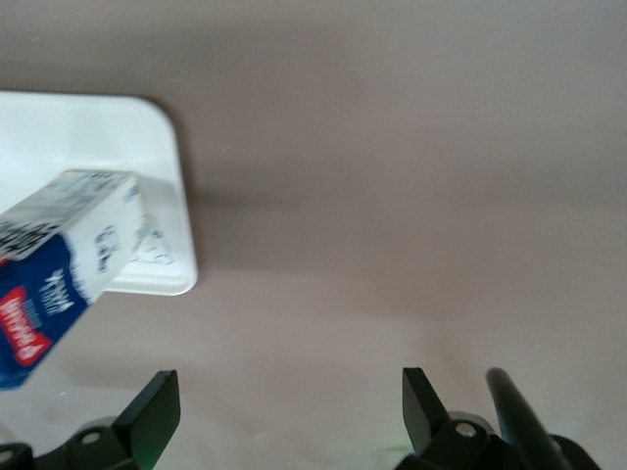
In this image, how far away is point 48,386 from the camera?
22.61 inches

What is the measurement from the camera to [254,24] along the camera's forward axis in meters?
0.289

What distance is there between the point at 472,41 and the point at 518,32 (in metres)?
0.032

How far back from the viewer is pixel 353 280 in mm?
415

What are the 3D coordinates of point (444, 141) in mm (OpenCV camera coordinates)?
(110, -82, 325)

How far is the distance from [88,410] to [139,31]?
1.910 feet

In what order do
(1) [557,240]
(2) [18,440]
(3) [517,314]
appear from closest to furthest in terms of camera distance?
(1) [557,240]
(3) [517,314]
(2) [18,440]

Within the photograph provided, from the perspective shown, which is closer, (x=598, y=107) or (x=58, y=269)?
(x=58, y=269)

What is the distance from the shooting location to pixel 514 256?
0.381 meters

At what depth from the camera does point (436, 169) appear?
0.339 metres

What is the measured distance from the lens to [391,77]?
0.989ft

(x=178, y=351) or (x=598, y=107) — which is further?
(x=178, y=351)

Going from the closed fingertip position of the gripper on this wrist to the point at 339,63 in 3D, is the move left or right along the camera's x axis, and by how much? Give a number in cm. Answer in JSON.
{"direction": "right", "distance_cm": 2.9}

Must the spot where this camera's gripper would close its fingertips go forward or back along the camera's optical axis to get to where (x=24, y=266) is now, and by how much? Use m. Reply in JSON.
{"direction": "forward", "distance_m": 0.078}

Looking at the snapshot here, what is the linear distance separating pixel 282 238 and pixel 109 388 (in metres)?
0.397

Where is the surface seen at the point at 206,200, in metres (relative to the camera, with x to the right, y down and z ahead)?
(-0.109, -0.036, 0.376)

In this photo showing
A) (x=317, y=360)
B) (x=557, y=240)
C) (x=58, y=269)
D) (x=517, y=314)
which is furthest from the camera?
(x=317, y=360)

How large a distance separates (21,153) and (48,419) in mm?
499

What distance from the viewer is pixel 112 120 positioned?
0.334 metres

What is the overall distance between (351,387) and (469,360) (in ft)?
0.520

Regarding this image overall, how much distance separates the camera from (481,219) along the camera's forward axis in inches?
14.26

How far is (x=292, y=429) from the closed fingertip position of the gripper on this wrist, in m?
0.483

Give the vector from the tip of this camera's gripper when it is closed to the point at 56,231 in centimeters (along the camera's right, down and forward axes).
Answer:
(-17.8, -6.3, 11.0)

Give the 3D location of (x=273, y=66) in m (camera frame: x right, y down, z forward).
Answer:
(-0.034, -0.137, 0.304)

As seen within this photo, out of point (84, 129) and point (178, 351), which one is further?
point (178, 351)

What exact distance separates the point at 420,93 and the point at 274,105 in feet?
0.396

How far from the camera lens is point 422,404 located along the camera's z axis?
12.0 cm
